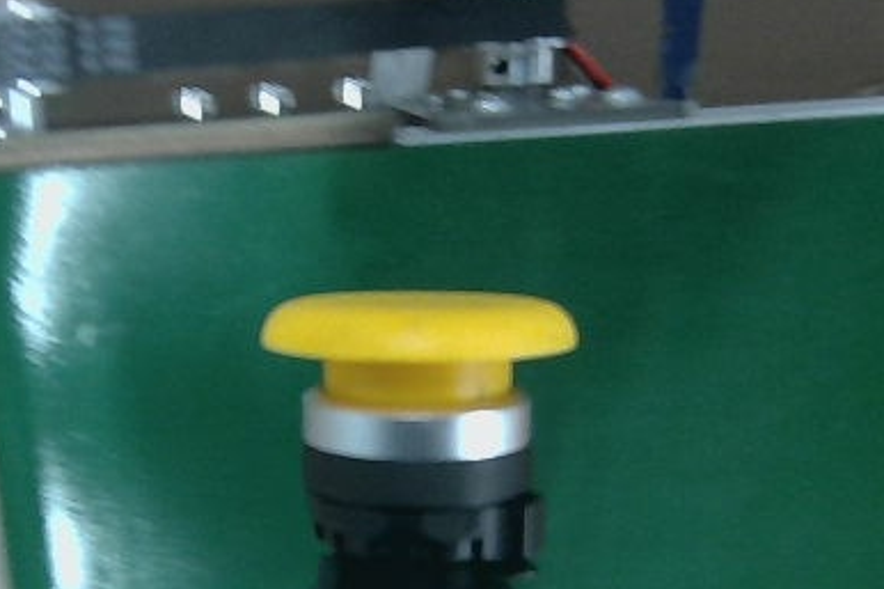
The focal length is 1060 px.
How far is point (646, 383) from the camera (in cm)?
20.4
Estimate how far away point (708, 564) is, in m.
0.220
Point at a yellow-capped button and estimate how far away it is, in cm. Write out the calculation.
Pixel: (397, 349)
Edge pixels: (420, 292), (420, 409)
Size in the image = 409 - 292 = 117 px
True size ≈ 1.5 cm
Depth = focal length * true size / size in the image = 1060 * 1.5 / 117 = 13.6 cm
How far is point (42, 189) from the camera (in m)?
0.180
